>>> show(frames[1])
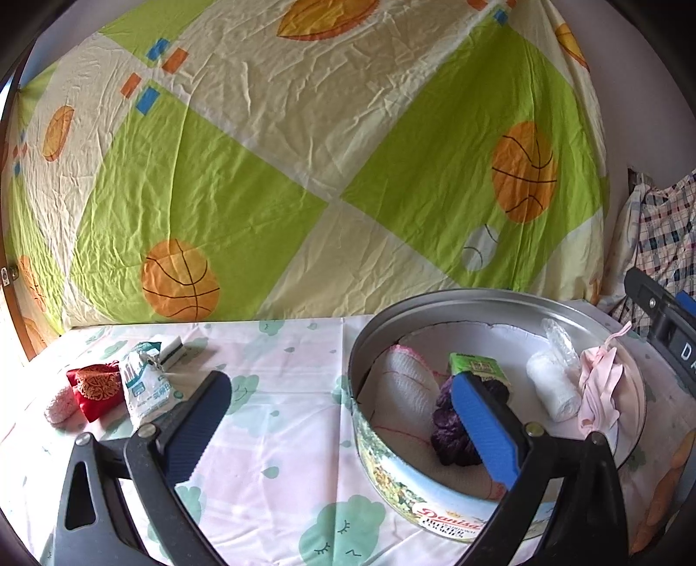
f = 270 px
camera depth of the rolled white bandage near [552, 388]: 16.8 cm
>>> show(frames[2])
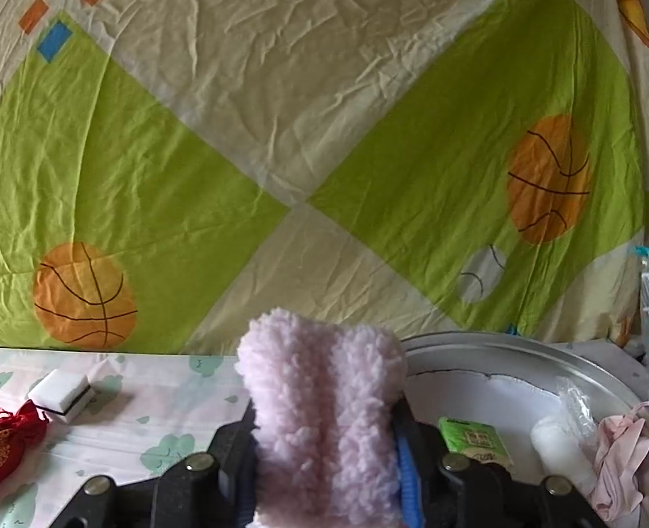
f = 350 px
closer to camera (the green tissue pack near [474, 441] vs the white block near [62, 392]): the green tissue pack
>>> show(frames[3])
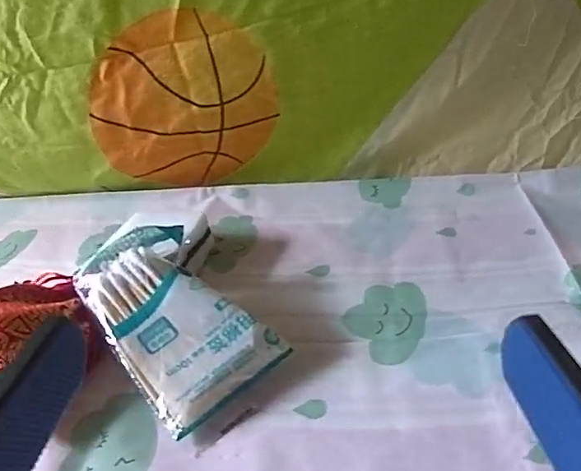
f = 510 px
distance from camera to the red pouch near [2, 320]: 21.5 cm
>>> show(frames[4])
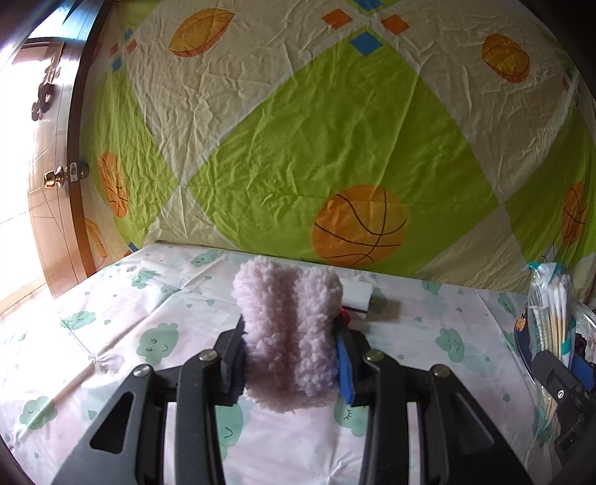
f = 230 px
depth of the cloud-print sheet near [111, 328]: 20.9 cm
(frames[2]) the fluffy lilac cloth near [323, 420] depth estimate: 8.9 cm
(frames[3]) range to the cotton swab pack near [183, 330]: 23.4 cm
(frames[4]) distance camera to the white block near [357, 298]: 27.1 cm
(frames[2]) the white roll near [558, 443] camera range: 19.9 cm
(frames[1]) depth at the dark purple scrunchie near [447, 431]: 13.4 cm
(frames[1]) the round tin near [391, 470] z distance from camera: 11.7 cm
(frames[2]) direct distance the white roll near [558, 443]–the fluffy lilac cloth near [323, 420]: 23.0 cm
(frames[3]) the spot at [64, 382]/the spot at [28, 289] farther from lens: the spot at [28, 289]
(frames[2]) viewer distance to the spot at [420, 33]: 28.0 cm
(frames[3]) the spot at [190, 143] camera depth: 37.4 cm
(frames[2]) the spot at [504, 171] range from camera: 34.6 cm
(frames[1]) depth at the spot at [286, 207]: 31.6 cm
